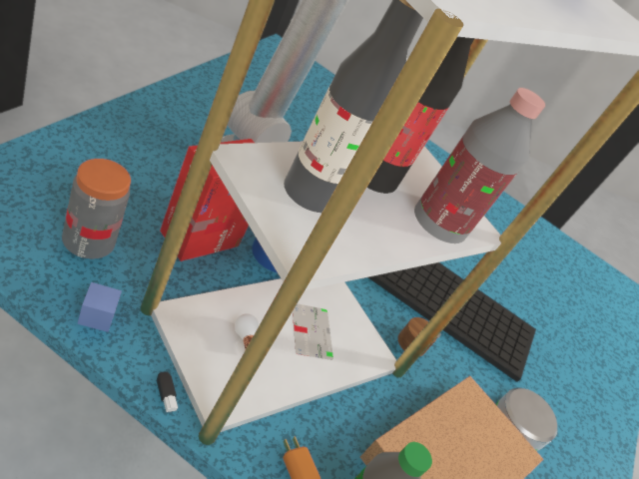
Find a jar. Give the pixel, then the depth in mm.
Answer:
[96, 208], 770 mm

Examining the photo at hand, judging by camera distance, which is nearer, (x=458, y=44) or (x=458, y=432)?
(x=458, y=44)

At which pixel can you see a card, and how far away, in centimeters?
[312, 332], 88.4 centimeters

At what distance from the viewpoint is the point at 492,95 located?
3.251m

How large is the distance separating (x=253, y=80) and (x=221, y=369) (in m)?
0.704

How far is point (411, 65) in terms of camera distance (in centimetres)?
41.3

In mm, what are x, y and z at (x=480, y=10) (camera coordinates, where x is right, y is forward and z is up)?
(107, 433, 152)

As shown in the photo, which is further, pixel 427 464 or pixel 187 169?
pixel 187 169

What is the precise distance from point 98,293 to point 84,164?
0.510ft

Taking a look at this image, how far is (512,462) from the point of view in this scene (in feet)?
2.702

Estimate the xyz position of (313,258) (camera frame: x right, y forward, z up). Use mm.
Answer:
(-5, 526, -16)

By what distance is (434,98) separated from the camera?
63.0 centimetres

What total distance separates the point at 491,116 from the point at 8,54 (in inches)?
70.57

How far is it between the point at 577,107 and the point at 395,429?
2.887 meters

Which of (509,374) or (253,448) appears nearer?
(253,448)

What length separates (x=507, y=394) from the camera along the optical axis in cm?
92.3

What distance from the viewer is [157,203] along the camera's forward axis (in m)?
0.956

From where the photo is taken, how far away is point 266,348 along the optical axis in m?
0.607

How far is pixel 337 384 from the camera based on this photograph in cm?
84.1
